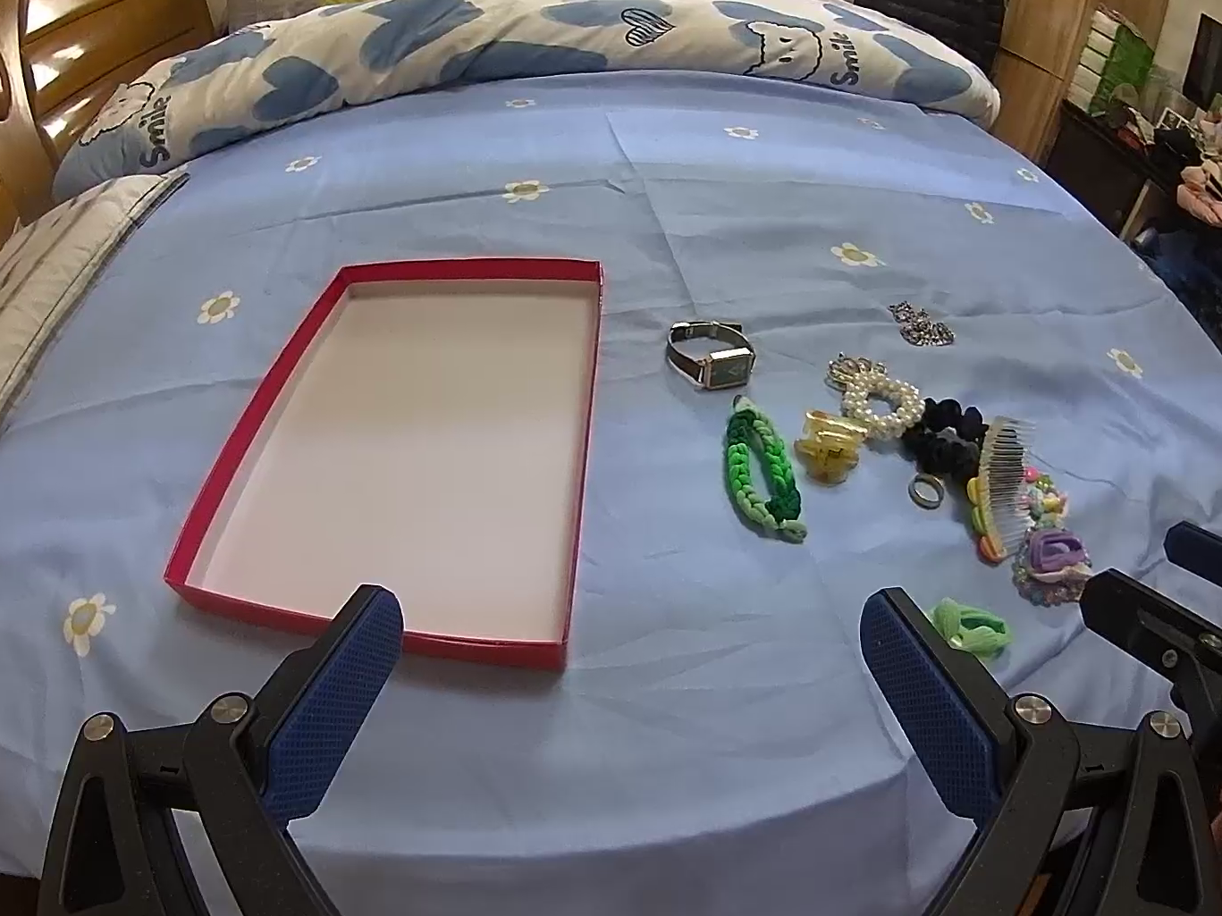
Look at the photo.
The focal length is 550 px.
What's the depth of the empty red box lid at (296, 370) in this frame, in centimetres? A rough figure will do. Maybe 33 centimetres.
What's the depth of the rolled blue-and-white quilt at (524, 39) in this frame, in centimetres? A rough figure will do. Maybe 72 centimetres.
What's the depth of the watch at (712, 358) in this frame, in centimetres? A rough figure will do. Maybe 34 centimetres.
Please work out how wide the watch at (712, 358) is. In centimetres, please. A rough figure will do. Something like 6 centimetres.
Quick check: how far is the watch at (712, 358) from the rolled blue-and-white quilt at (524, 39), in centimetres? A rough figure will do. Straight line: 74 centimetres.
